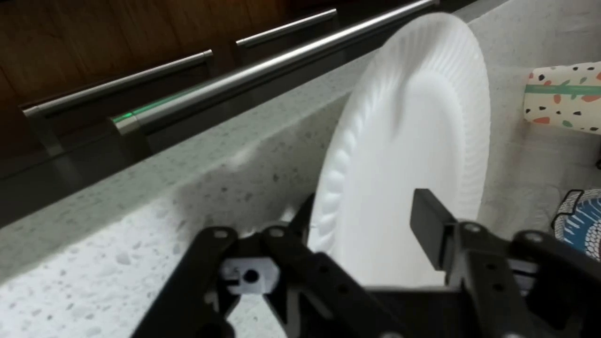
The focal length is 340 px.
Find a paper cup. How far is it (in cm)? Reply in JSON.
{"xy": [562, 97], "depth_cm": 34.7}
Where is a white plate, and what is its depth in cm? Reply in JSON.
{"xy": [410, 142], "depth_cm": 21.0}
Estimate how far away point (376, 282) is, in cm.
21.8
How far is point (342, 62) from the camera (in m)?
0.257
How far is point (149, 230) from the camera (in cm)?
11.1
